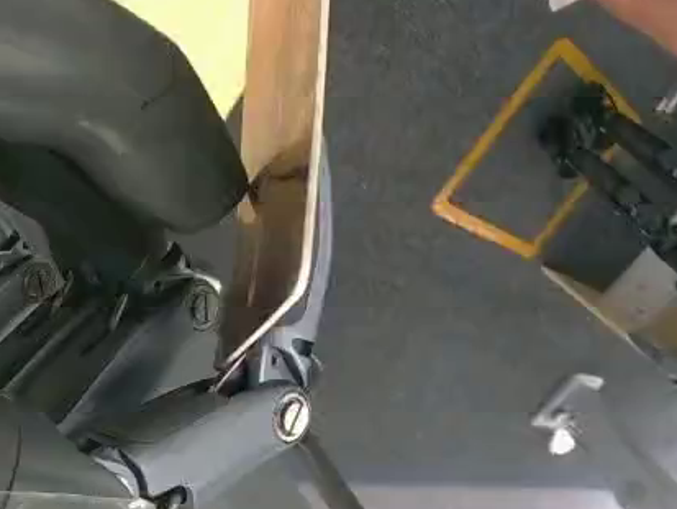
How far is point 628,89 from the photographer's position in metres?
2.249

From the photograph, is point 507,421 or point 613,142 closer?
point 613,142

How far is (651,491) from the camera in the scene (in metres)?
3.010

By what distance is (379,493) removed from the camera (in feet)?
9.665

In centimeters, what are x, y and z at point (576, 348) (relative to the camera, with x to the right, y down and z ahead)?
(98.0, 39.6, 311.2)

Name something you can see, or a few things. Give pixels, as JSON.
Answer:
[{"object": "card", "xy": [281, 107]}]

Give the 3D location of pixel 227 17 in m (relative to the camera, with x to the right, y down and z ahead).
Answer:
(-0.088, -0.184, 0.546)

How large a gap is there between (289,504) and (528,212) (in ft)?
4.615

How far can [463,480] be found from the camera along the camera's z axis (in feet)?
10.877

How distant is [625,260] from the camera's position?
2.881m

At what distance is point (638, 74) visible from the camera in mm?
2237

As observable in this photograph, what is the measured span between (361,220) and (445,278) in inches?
19.01

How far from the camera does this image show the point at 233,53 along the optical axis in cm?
56.7

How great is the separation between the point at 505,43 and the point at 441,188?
1.371 ft

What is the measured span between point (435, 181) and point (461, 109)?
0.214 m

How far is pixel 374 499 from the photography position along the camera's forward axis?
2.948 meters

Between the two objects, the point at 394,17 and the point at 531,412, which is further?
the point at 531,412
